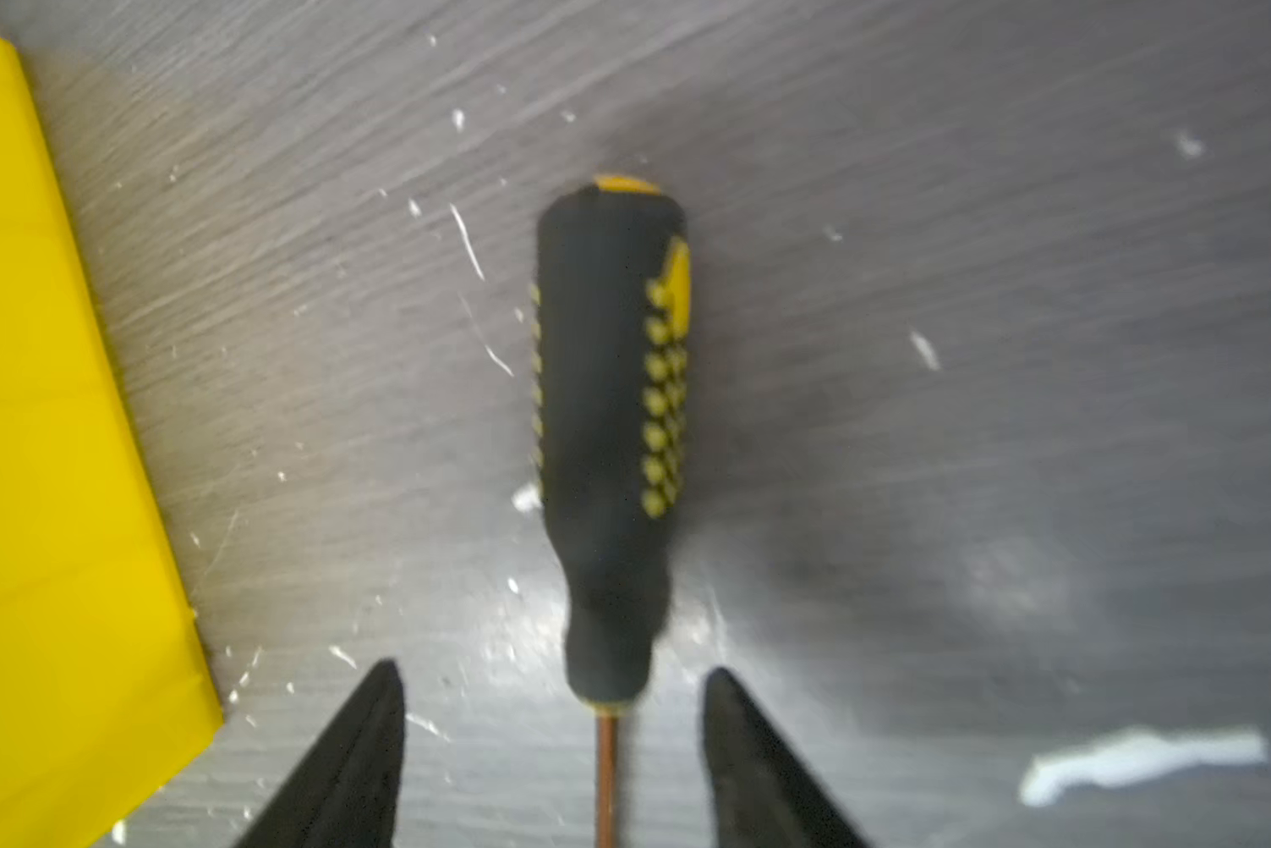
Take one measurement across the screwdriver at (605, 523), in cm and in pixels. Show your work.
Actual size ≈ 2.2 cm
Opposite edges: (545, 523), (671, 523)
Size in pixels = 671 − 545 = 126 px
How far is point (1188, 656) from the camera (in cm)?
8.7
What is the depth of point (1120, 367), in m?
0.085
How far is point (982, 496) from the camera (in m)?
0.094
